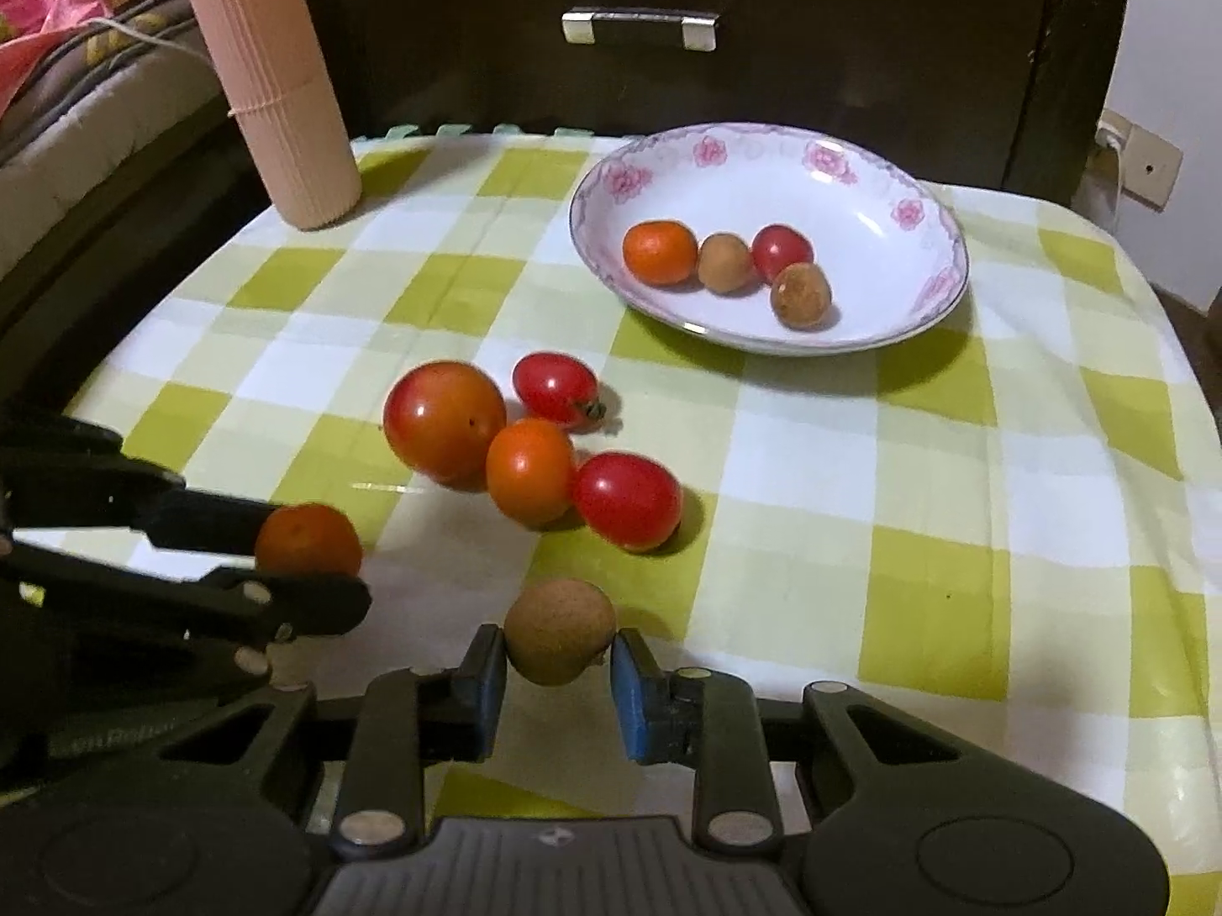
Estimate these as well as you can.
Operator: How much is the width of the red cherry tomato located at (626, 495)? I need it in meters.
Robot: 0.035
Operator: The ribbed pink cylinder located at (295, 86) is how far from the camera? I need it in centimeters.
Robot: 26.1
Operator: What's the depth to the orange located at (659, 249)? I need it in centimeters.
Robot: 24.5
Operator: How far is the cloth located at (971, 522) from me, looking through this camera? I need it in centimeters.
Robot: 19.0
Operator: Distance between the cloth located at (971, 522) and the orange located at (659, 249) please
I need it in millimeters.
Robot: 165
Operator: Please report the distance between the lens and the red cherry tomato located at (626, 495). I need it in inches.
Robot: 7.5
